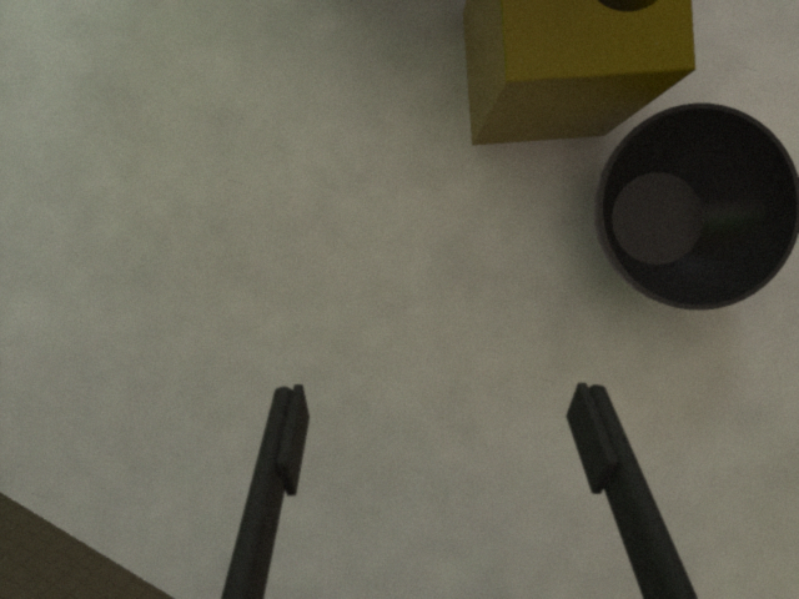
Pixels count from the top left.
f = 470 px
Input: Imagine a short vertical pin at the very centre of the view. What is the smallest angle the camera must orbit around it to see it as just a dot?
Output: ~1°
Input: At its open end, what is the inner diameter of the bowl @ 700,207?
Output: ~85 mm
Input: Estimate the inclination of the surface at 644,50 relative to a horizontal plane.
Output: ~0°
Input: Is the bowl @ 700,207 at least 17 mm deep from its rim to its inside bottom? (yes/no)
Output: yes
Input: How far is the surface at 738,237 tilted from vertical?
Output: ~36°
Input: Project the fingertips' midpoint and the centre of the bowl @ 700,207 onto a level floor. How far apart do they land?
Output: ~137 mm
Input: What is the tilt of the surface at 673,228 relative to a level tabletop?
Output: ~0°
